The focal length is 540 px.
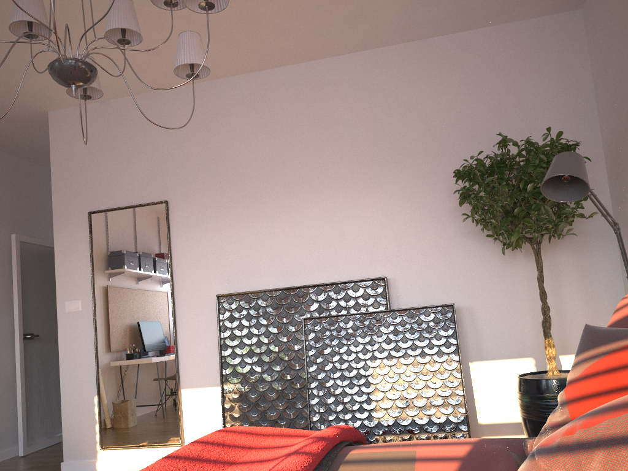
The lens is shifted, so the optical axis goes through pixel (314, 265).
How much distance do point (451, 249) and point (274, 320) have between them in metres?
1.33

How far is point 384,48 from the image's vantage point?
13.0 feet

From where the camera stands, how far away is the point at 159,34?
11.5 feet

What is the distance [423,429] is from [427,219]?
1407 mm

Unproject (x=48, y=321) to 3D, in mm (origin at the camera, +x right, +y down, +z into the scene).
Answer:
(-2714, 576, 5557)

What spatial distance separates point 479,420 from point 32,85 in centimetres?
399

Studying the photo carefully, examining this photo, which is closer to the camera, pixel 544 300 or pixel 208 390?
pixel 544 300

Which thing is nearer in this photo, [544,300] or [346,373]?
[544,300]

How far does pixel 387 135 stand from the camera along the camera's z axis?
3.89 m

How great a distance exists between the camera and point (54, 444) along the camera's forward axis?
17.8 ft

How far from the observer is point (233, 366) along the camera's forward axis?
3.88 meters

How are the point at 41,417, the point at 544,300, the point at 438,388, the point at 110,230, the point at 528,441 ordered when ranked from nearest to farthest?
the point at 528,441
the point at 544,300
the point at 438,388
the point at 110,230
the point at 41,417

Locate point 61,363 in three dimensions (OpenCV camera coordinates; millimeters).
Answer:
(-2002, 776, 4298)

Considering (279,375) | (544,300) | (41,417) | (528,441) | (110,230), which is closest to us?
(528,441)

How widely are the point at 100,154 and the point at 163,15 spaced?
4.87 ft

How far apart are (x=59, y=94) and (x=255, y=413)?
2867 millimetres

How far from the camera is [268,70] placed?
4.13m

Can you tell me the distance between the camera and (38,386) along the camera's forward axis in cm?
530

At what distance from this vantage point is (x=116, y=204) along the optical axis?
14.1 ft

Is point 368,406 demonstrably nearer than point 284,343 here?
Yes

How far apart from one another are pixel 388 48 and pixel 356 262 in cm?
158

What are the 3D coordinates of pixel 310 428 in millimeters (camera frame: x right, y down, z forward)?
(-22, 1073, 3576)

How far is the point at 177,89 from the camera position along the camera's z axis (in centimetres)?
428
